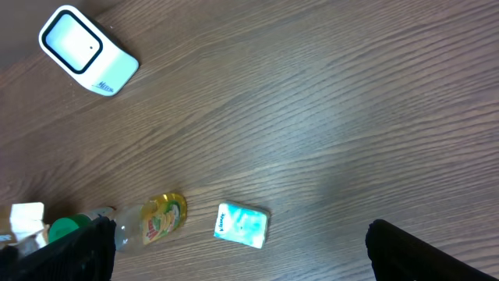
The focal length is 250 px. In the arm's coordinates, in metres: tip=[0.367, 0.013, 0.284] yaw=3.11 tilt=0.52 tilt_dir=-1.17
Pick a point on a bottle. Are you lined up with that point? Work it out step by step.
Bottle: pixel (146, 221)
Where the gripper would land: (293, 170)
Error right in the picture ≈ -0.178 m
Error up in the picture ≈ -0.062 m
Picture right, in the arm's axes = (cos(yaw), sin(yaw)) = (cos(3.11), sin(3.11)) = (-1.000, 0.032)
Picture up, in the arm's axes = (-sin(yaw), cos(yaw)) = (-0.032, -1.000)
Move = error right × picture right + error up × picture up = -0.178 × (-1.000, 0.032) + (-0.062) × (-0.032, -1.000) = (0.180, 0.056) m
New position = tip + move = (0.367, 0.013) + (0.180, 0.056) = (0.547, 0.069) m
Length of the move = √(0.180² + 0.056²) = 0.189 m
Lined up (within 0.02 m)? 0.189 ≥ 0.02, so no
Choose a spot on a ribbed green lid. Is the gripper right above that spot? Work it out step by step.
Ribbed green lid: pixel (66, 225)
Where the gripper would land: (293, 170)
Error right in the picture ≈ -0.331 m
Error up in the picture ≈ -0.087 m
Picture right, in the arm's axes = (cos(yaw), sin(yaw)) = (cos(3.11), sin(3.11)) = (-1.000, 0.032)
Picture up, in the arm's axes = (-sin(yaw), cos(yaw)) = (-0.032, -1.000)
Move = error right × picture right + error up × picture up = -0.331 × (-1.000, 0.032) + (-0.087) × (-0.032, -1.000) = (0.334, 0.076) m
New position = tip + move = (0.367, 0.013) + (0.334, 0.076) = (0.701, 0.089) m
Length of the move = √(0.334² + 0.076²) = 0.343 m
Lined up (within 0.02 m)? 0.343 ≥ 0.02, so no
